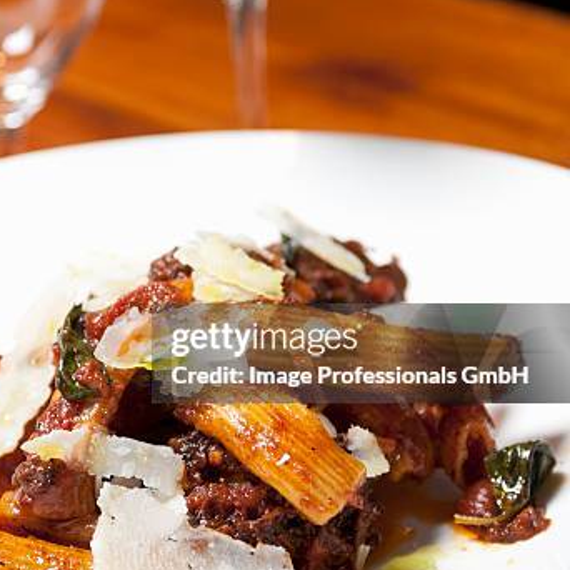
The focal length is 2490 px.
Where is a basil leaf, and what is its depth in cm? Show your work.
Position in the image: (74, 355)
Endpoints: (74, 399), (75, 304)
Span in the image = √((75 - 74)² + (399 - 304)²) = 95 px
Physical span ≈ 2.2 cm
Distance from the camera = focal length · physical span / span in the image = 2490 · 2.2 / 95 = 57.7 cm
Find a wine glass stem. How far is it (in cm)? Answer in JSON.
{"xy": [249, 47], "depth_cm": 76.1}
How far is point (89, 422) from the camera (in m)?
0.56
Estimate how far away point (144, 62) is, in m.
0.88
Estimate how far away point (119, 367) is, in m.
0.56
